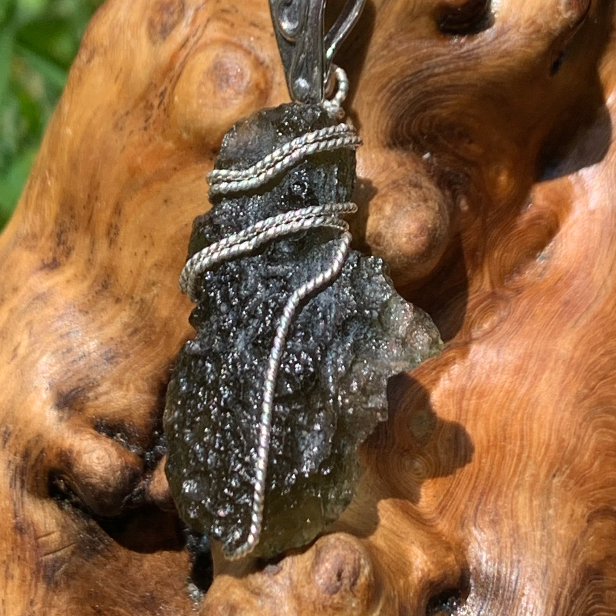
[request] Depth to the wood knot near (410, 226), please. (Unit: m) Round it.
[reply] 0.09 meters
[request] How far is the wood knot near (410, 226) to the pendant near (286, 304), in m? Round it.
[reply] 0.01 meters
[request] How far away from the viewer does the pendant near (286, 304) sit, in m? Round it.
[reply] 0.08 meters
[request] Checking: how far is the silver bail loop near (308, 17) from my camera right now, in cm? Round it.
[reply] 9 centimeters
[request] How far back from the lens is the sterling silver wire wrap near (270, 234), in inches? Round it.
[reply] 3 inches
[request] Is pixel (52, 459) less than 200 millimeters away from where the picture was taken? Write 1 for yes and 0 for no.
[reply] 1
